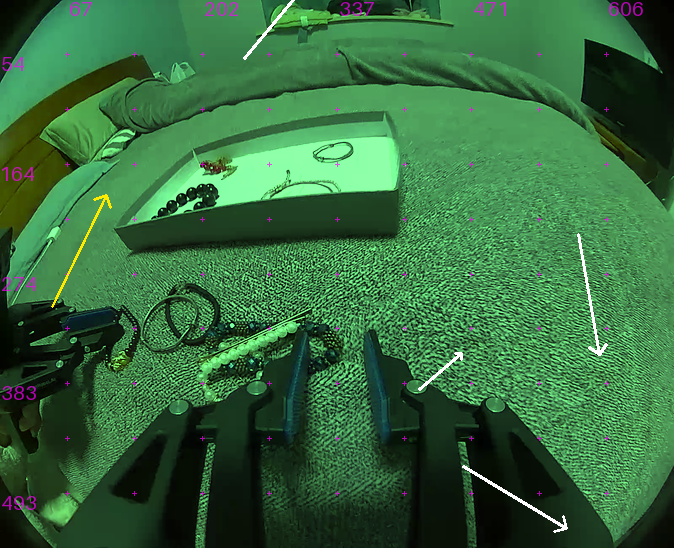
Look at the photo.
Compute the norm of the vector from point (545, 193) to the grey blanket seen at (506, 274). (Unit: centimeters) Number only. 14.0
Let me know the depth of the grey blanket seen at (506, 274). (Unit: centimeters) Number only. 13.5
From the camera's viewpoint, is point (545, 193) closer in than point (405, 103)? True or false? true
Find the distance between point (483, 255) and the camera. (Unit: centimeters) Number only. 14.7
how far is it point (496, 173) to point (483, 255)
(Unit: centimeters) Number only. 13.4
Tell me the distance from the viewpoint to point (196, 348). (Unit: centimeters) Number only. 13.7
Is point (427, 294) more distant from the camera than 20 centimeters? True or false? false
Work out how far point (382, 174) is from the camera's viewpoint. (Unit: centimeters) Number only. 22.6
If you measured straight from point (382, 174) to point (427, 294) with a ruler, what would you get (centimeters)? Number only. 13.9
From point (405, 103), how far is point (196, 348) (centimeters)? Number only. 51.2
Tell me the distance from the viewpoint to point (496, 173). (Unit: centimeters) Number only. 21.3
